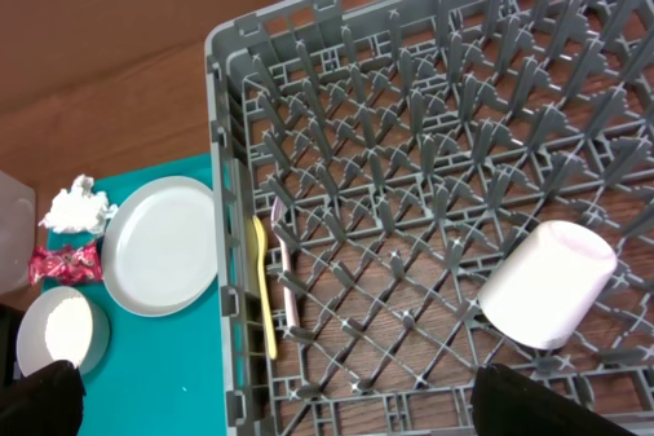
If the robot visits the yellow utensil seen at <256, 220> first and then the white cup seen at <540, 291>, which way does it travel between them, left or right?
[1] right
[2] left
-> [1]
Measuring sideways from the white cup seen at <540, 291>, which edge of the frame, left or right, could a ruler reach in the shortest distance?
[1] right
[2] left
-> [1]
